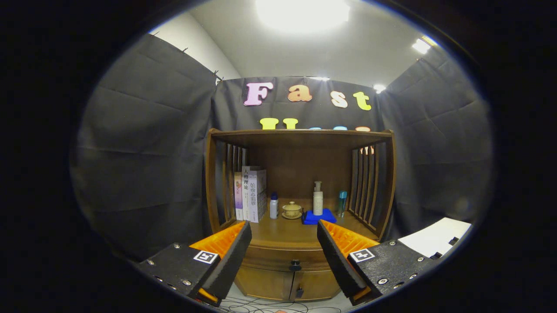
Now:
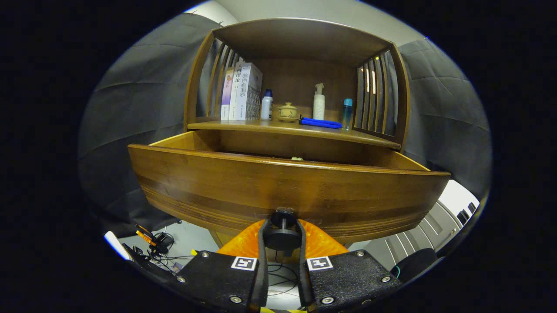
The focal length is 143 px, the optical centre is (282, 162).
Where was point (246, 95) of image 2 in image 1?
[256, 203]
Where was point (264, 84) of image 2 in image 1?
[269, 180]
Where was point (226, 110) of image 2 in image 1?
[241, 212]
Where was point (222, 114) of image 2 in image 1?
[237, 215]
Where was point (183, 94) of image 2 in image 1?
[191, 169]
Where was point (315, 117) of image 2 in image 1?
[315, 212]
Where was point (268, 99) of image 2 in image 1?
[274, 202]
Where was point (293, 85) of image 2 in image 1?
[295, 178]
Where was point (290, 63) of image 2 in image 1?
[290, 155]
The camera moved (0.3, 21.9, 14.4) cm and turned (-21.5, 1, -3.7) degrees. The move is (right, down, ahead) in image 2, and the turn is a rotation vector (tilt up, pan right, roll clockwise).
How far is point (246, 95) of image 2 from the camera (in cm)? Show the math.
In image 1: (256, 203)
Lens distortion: too large to triangulate
Estimated depth: about 40.1 cm
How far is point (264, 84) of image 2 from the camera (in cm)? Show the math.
In image 1: (269, 180)
Lens distortion: too large to triangulate
Estimated depth: about 54.3 cm
